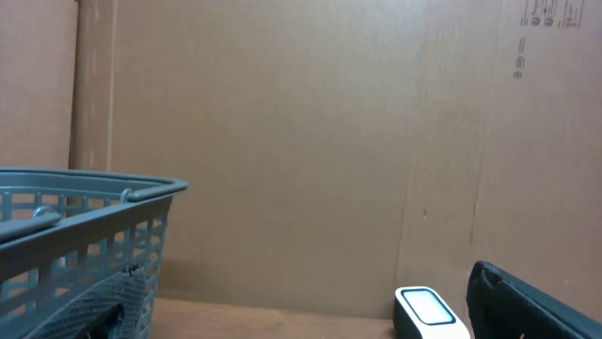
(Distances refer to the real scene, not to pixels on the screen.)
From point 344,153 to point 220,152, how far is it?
0.869 ft

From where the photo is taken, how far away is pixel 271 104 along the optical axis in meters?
0.64

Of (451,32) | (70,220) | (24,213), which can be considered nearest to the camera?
(70,220)

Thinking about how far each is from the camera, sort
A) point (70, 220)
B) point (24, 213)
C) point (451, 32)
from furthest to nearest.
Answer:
point (451, 32)
point (24, 213)
point (70, 220)

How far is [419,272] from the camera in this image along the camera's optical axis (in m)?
0.63

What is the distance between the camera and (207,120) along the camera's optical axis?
65.7cm

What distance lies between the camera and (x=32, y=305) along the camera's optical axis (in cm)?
21.3

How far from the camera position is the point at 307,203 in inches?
25.45

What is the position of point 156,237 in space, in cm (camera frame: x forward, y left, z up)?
(37.2, 17.8, -8.2)

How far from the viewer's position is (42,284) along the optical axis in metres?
0.21

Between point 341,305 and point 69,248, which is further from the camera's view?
point 341,305

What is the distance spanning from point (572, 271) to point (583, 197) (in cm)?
15.2

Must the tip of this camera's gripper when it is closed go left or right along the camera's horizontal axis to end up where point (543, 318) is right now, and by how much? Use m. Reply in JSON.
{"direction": "right", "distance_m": 0.050}

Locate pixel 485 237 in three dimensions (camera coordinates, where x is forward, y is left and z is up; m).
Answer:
(0.620, -0.375, -0.138)

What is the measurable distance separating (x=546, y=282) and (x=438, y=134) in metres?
0.37

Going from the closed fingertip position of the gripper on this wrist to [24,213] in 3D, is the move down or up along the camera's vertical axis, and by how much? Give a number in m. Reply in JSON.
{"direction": "down", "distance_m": 0.031}

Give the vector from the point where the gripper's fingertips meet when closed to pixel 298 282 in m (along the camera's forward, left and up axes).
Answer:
(0.561, 0.006, -0.206)

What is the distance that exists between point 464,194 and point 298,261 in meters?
0.37

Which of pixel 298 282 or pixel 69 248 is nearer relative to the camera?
pixel 69 248

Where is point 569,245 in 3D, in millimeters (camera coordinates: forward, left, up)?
(608, -538, -151)

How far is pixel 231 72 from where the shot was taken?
2.115 feet

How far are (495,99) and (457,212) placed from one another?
236 millimetres

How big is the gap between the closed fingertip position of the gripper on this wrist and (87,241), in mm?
224

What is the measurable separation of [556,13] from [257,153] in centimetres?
64.3

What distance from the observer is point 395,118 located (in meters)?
0.62

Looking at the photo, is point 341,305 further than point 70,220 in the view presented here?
Yes

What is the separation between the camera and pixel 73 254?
0.25m
